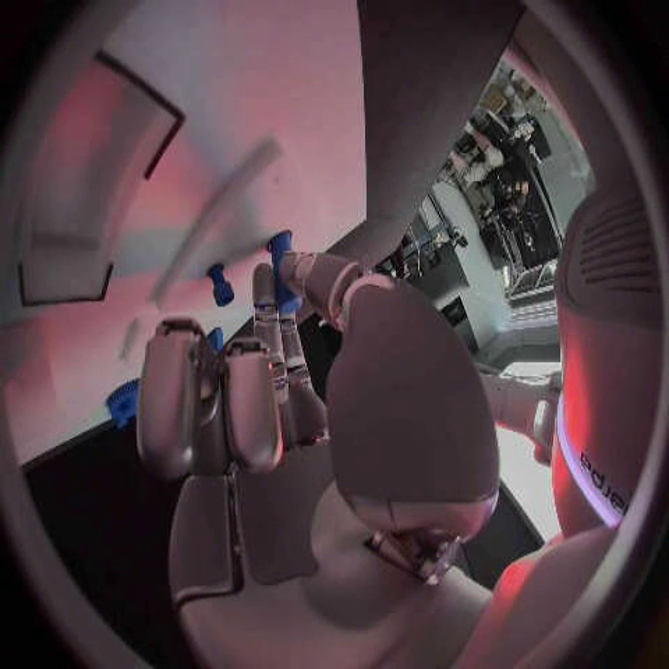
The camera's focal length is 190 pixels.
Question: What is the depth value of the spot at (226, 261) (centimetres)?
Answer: 11.0 centimetres or so.

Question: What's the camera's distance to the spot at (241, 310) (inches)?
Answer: I'd estimate 8.2 inches.

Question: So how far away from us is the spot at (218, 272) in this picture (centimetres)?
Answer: 10.5 centimetres or so.

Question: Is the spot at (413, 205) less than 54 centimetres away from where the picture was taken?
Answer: Yes.

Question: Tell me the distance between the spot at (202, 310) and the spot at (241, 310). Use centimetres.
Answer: approx 7.0 centimetres

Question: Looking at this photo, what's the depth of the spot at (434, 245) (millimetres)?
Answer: It's 1313 millimetres away.

